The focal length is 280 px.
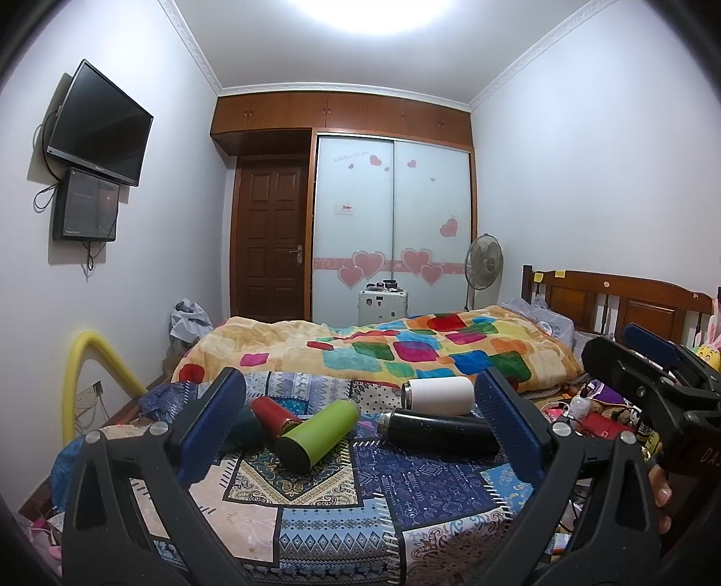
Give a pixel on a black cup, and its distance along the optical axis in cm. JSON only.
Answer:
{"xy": [440, 432], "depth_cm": 39.1}

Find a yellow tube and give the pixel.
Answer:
(70, 383)

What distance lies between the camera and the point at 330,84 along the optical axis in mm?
2090

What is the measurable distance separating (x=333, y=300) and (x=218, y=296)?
4.315 feet

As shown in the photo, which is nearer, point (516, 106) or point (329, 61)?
point (516, 106)

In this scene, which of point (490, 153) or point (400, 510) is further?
point (490, 153)

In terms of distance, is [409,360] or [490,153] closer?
[409,360]

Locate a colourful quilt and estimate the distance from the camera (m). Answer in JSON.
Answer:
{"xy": [406, 352], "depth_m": 0.999}

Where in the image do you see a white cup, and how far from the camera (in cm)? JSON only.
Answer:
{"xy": [440, 396], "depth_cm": 48.6}

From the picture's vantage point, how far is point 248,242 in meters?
2.81

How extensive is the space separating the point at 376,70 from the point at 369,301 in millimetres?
2012

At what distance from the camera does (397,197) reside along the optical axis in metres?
2.37

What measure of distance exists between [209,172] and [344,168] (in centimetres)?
132.6

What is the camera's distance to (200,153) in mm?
1944

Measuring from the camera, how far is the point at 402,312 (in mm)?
2057

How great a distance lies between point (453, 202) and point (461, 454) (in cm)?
242.1

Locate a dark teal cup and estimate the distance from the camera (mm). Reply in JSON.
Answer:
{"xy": [246, 422], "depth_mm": 380}

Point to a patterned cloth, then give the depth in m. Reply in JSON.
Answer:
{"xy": [343, 505], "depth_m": 0.279}

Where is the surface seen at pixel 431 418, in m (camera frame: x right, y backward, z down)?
(0.117, -0.414, 0.210)

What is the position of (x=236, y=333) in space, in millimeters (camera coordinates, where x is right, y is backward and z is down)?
(-465, -953, 159)

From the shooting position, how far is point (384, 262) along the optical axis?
2.41 metres

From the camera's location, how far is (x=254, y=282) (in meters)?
2.86

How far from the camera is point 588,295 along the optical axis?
1.14 metres
